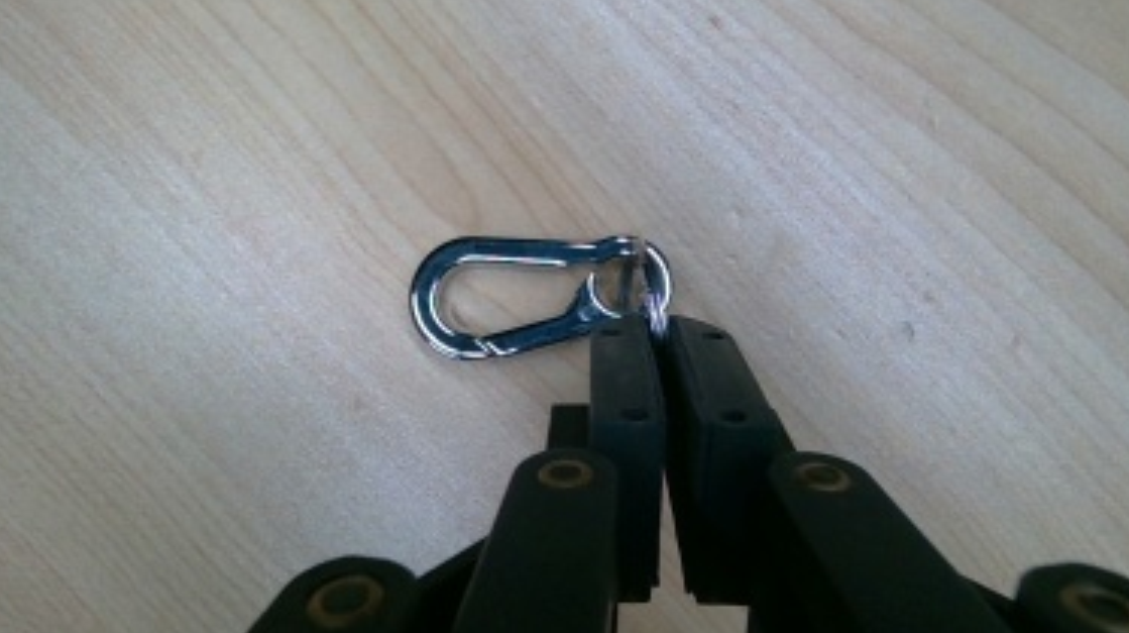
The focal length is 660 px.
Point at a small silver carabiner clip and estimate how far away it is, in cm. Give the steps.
Location: (470, 249)
Edge pixels: (410, 298), (670, 298)
Apparent span = 670 - 410 = 260 px
True span: about 4.9 cm
Distance = focal length * true span / apparent span = 660 * 4.9 / 260 = 12.4 cm
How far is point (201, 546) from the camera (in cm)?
12.4
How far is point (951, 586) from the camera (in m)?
0.056
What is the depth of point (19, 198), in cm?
12.2
